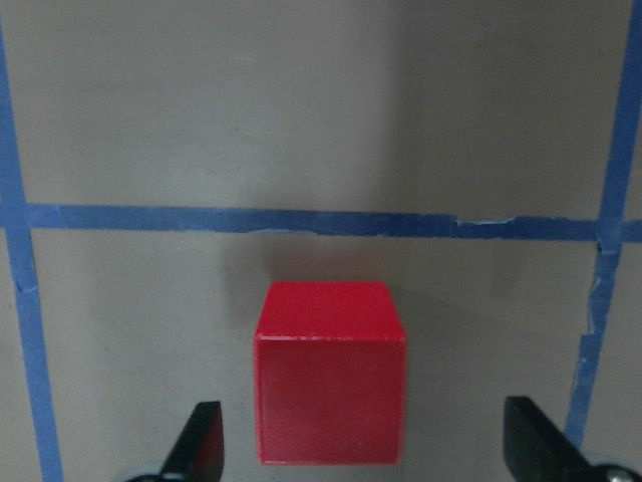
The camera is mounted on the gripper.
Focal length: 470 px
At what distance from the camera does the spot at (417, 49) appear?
6.7 in
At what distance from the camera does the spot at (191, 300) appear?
7.7 in
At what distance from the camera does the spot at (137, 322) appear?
7.8 in
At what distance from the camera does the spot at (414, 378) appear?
8.1 in
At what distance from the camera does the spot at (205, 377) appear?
8.1 in
